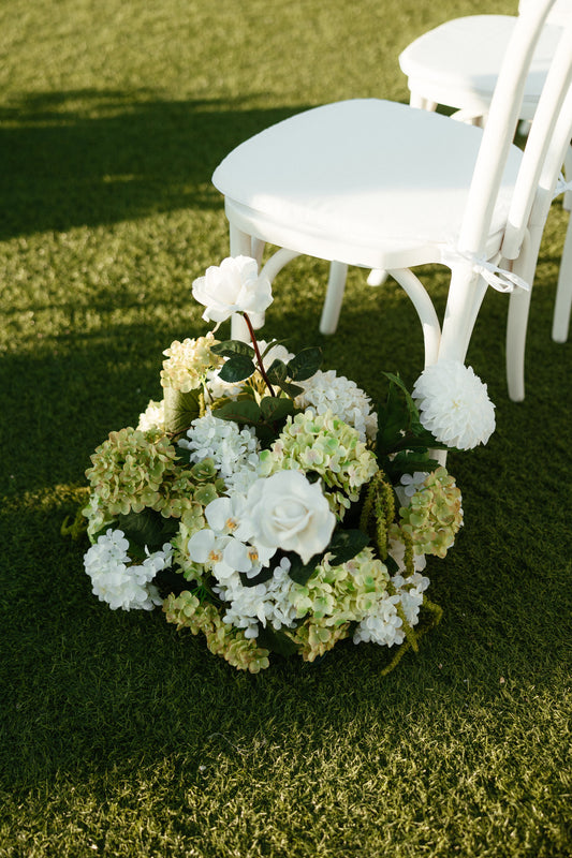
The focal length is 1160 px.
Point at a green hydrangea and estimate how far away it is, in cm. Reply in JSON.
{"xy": [146, 478], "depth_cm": 152.3}
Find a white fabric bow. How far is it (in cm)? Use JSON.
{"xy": [486, 270], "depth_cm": 147.9}
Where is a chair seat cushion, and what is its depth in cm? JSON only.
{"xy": [358, 182], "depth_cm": 157.4}
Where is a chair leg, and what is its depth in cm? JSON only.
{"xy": [239, 250], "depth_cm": 167.7}
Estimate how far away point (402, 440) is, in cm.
158.1
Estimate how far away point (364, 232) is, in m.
1.514
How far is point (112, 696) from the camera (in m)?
1.581
